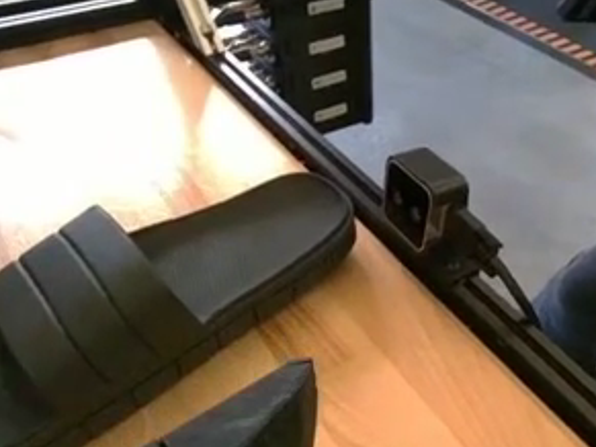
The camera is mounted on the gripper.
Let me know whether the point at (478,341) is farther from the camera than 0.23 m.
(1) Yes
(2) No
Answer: (1)
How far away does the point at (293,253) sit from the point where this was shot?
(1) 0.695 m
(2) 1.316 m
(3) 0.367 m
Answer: (3)
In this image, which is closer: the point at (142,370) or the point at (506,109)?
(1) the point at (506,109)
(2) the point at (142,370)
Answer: (2)
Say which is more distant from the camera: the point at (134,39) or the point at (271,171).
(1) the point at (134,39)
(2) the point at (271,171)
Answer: (1)
